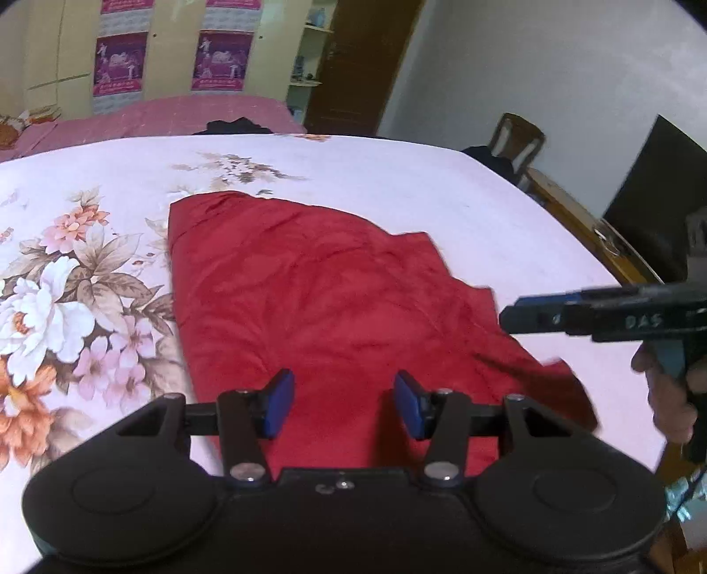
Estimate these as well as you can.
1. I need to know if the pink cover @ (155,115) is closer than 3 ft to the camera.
no
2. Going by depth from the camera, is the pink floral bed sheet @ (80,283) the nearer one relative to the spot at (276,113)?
yes
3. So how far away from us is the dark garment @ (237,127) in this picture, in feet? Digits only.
3.2
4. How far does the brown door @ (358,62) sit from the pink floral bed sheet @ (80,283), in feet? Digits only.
10.0
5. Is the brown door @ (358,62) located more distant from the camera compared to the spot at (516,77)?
yes
